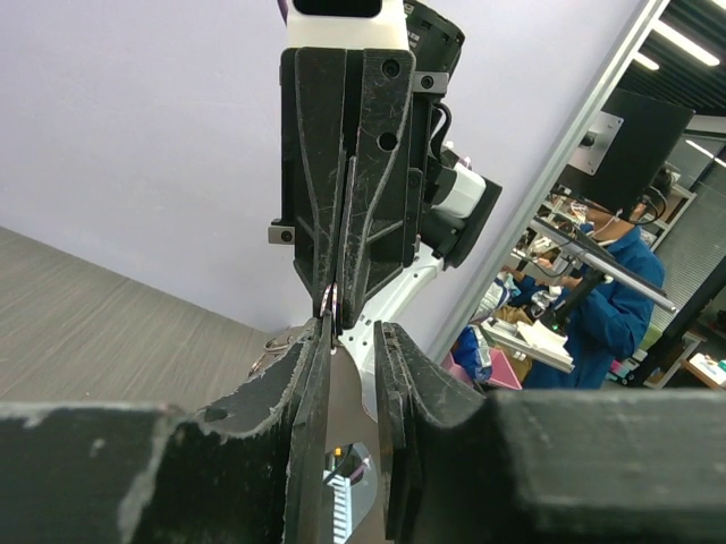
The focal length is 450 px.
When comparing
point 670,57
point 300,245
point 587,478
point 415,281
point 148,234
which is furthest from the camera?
point 670,57

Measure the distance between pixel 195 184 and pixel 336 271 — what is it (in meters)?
0.69

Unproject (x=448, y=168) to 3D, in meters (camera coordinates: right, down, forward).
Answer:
(0.064, -0.081, 0.339)

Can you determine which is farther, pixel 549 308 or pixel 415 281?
pixel 549 308

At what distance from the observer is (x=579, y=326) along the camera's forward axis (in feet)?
4.79

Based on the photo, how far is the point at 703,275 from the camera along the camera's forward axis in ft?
13.03

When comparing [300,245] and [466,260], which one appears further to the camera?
[466,260]

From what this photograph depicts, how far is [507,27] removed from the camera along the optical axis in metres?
0.70

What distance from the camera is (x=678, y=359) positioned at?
13.445 feet

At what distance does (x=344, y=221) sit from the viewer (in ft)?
0.56

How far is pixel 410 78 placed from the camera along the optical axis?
18.7 cm

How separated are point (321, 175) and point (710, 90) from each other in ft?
18.41

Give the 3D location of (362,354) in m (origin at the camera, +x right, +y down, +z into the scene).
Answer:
(-0.002, 0.099, 0.553)

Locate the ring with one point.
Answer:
(329, 302)

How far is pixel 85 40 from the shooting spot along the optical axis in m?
0.68

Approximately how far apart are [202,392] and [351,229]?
1.772ft

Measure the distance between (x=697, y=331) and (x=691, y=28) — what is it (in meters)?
2.66

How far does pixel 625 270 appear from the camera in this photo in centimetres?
90.9
